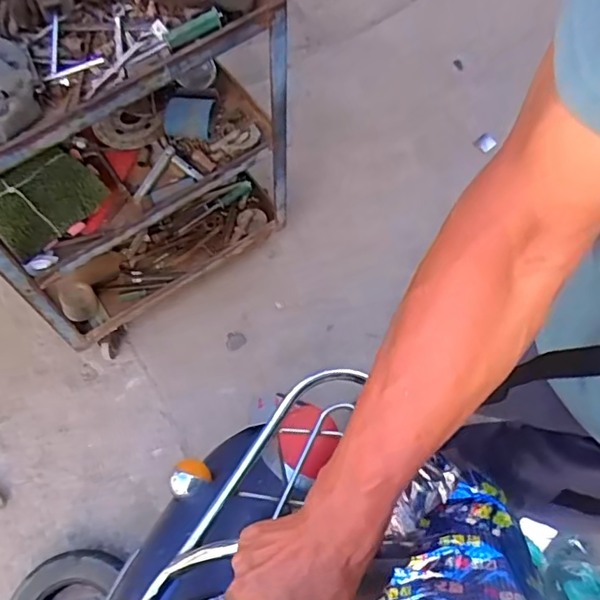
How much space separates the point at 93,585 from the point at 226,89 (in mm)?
1196

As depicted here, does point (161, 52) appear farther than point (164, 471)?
No

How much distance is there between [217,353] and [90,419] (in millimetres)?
378

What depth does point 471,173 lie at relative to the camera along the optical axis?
1750 millimetres

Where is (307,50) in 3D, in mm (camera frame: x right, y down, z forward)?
(17, -832, 1935)

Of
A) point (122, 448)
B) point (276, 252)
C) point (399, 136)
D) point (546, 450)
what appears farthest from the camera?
point (399, 136)

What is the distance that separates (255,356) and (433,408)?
1.127m

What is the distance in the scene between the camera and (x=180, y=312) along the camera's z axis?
4.765 ft

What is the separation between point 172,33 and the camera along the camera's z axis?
3.075ft

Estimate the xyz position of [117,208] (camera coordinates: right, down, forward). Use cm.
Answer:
(-39.2, -19.3, 116.4)

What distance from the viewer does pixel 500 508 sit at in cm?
38.8

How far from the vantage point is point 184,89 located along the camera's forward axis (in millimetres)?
1243

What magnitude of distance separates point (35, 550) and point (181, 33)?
46.89 inches

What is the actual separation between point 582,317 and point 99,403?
1211 millimetres

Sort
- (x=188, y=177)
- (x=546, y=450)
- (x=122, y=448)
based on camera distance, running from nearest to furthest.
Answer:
1. (x=546, y=450)
2. (x=188, y=177)
3. (x=122, y=448)

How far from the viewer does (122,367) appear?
142.5 centimetres

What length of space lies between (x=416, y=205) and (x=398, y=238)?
0.424ft

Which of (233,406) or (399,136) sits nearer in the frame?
(233,406)

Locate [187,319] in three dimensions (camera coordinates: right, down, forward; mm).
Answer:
(-307, 54, 1456)

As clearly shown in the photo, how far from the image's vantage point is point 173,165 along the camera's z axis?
3.940ft

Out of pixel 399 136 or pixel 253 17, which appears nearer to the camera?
pixel 253 17

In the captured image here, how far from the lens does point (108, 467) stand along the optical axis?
132.1 centimetres

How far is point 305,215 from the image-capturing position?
162.0 centimetres
